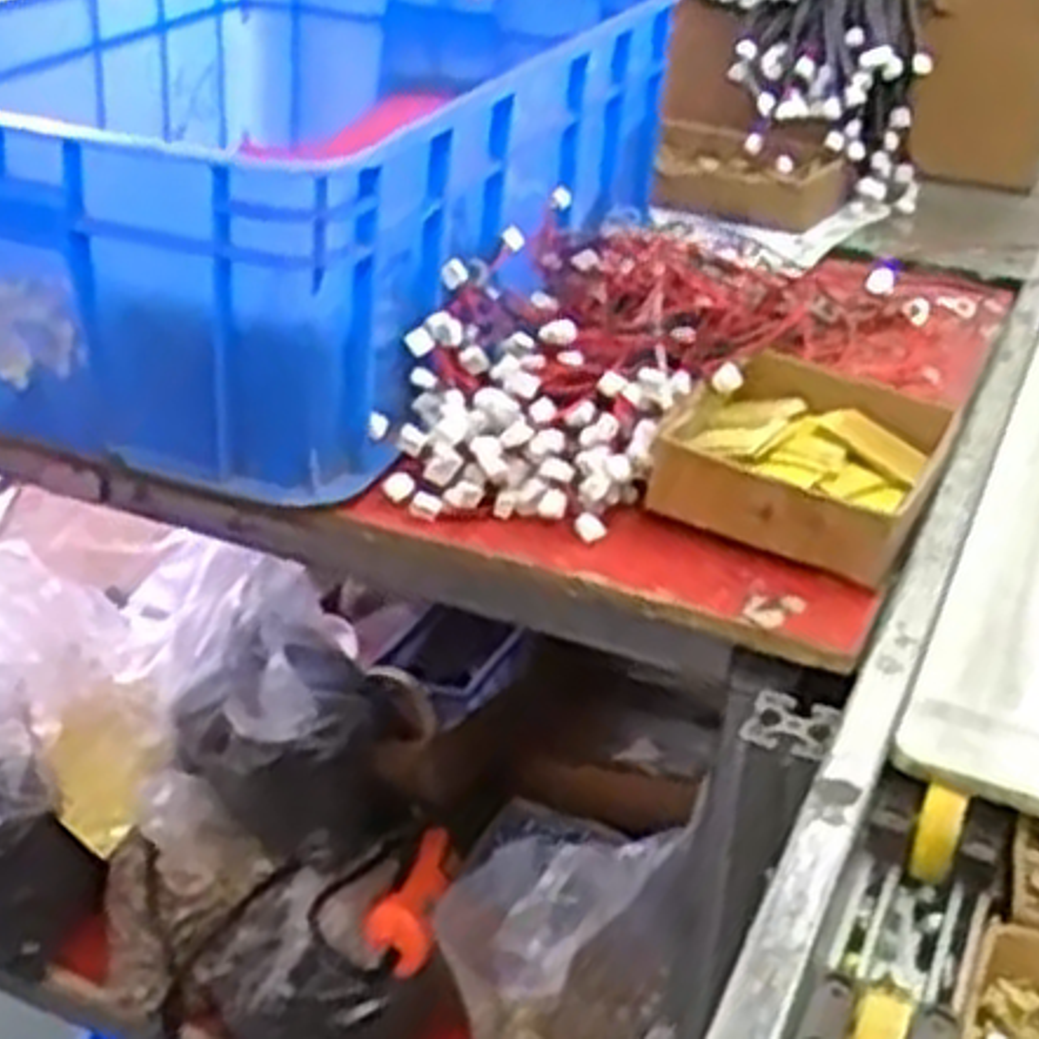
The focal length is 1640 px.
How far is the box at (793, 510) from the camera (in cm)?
91.0
